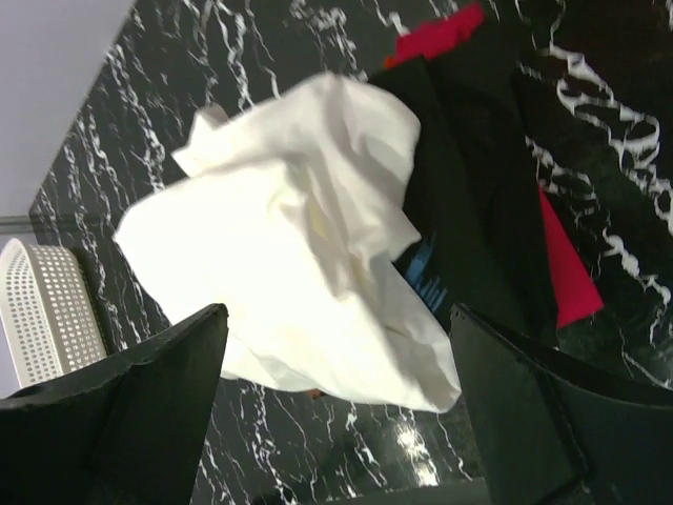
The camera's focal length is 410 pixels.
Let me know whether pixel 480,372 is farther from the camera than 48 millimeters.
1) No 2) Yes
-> 2
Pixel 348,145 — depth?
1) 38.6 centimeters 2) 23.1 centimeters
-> 2
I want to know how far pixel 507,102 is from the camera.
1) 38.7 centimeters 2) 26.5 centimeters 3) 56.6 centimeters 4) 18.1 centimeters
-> 2
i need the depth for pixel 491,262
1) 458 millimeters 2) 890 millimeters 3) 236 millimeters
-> 3
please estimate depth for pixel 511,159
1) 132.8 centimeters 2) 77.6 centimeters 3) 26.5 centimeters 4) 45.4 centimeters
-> 3
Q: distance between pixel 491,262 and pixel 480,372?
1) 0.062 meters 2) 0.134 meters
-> 2
